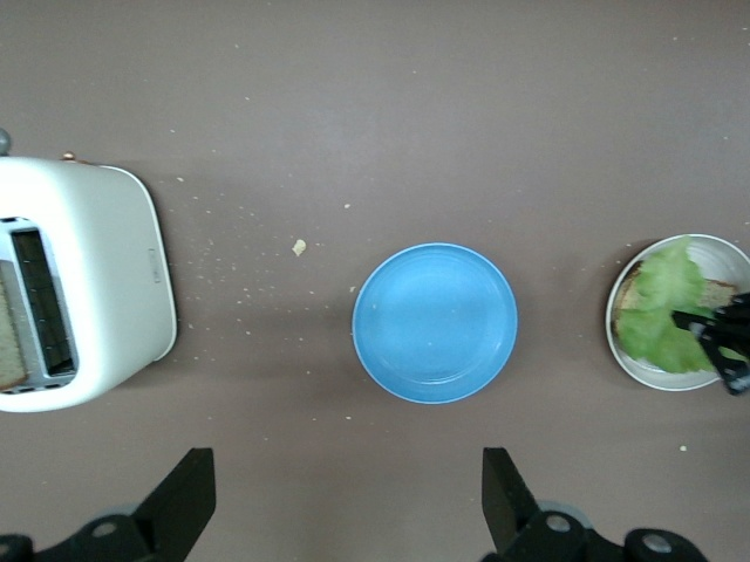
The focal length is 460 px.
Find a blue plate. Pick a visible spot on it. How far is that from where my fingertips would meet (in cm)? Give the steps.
Where the fingertips would meet: pixel (350, 457), depth ≈ 16.4 cm
Blue plate: pixel (436, 315), depth ≈ 56.2 cm
Ahead = object depth − fingertip depth = 56.2 − 16.4 = 39.8 cm
Right of the fingertips ≈ 8.2 cm
Down from the fingertips ≈ -2.6 cm
Straight-line distance = √(ahead² + right² + down²) = √(39.8² + 8.2² + (-2.6)²) = 40.7 cm
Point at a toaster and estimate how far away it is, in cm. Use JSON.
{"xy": [87, 301], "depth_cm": 38.8}
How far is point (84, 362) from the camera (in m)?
0.392
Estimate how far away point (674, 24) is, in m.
0.520
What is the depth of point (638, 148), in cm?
54.2
